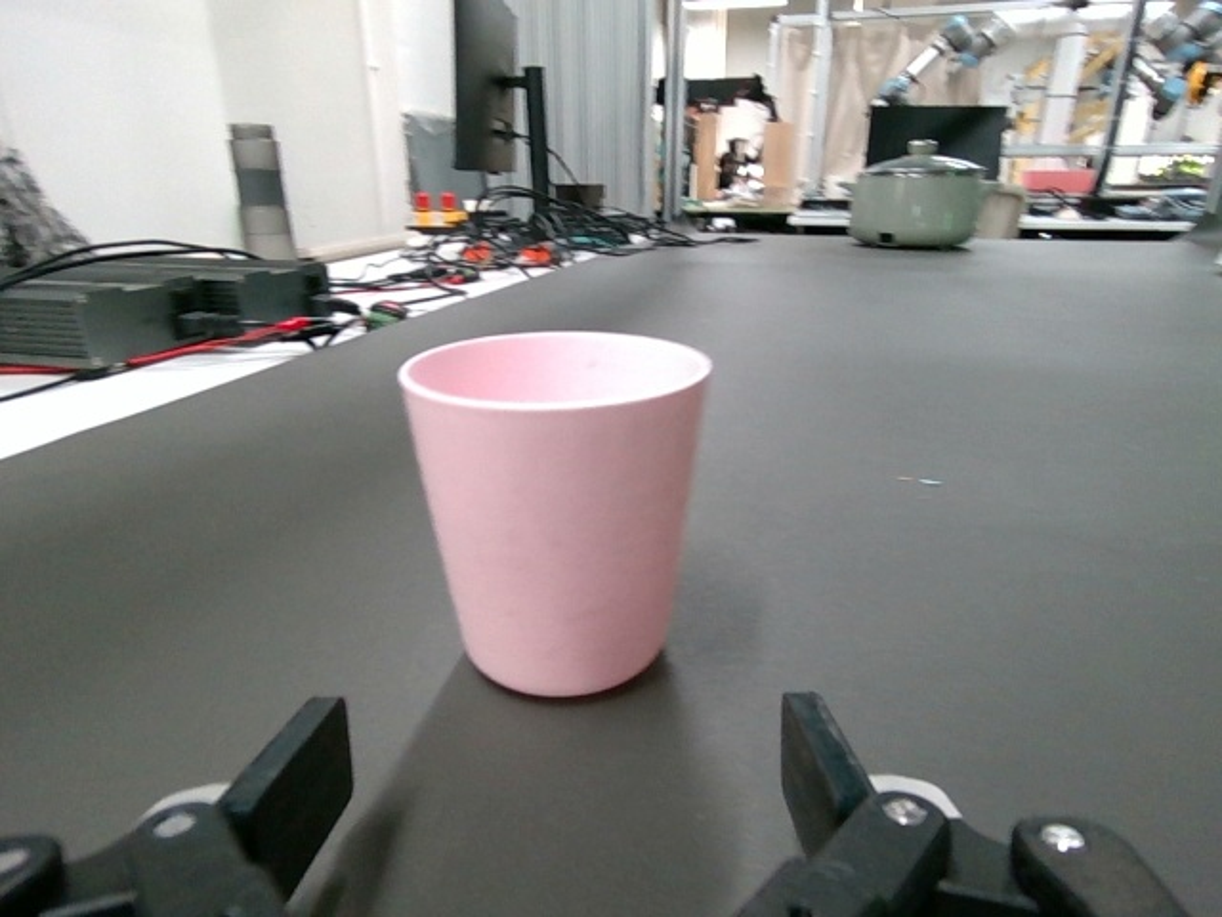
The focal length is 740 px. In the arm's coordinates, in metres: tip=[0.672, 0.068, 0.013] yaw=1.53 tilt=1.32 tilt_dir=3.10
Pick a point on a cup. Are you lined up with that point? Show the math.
Cup: at (552, 509)
Going straight down, the gripper lands at: (572, 772)
Error right in the image ~ -0.003 m
Error up in the image ~ 0.016 m
Image right, in the arm's axes = (cos(yaw), sin(yaw)) = (cos(1.53), sin(1.53)) = (0.041, 0.999)
Image up, in the arm's axes = (-sin(yaw), cos(yaw)) = (-0.999, 0.041)
Move = error right * image right + error up * image up = -0.003 * (0.041, 0.999) + 0.016 * (-0.999, 0.041) = (-0.016, -0.002) m
Target = tip + move = (0.672, 0.068) + (-0.016, -0.002) = (0.656, 0.066) m
Length of the move = sqrt((-0.016)**2 + (-0.002)**2) = 0.016 m
Lined up (within 0.02 m)? 0.016 < 0.02, so yes
